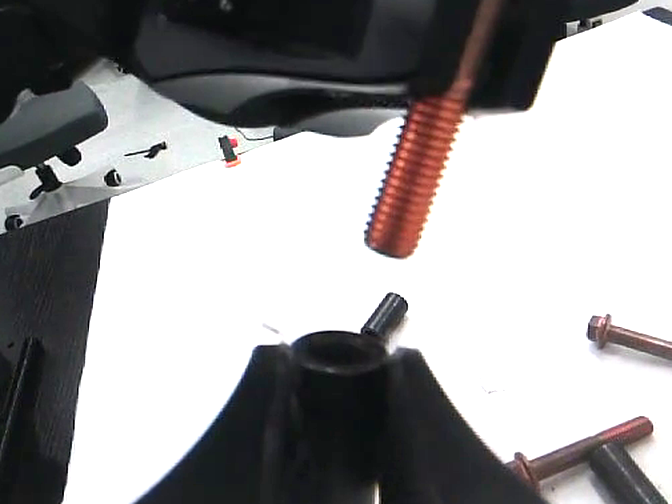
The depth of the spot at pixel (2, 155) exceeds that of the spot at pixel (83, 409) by one hundred twenty-seven centimetres.
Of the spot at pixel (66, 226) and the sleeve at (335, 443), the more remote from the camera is the spot at pixel (66, 226).
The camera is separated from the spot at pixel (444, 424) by nine centimetres.
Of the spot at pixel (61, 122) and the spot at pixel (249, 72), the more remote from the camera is the spot at pixel (61, 122).
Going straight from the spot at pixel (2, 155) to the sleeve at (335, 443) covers one hundred eighty-five centimetres.
